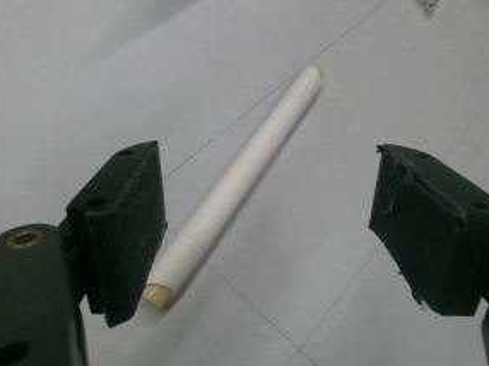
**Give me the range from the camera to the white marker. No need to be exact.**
Around 0.17 metres.

